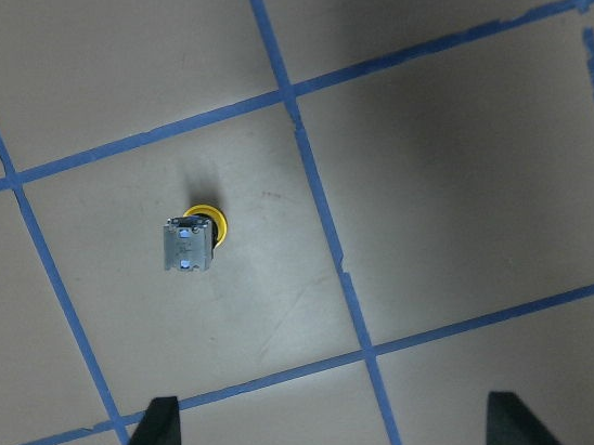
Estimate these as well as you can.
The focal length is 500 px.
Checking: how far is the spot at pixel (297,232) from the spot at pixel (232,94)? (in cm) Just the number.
12.6
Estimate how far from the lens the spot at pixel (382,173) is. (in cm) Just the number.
42.0
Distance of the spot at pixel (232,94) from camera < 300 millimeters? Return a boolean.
False
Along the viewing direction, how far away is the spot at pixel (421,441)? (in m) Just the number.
0.470
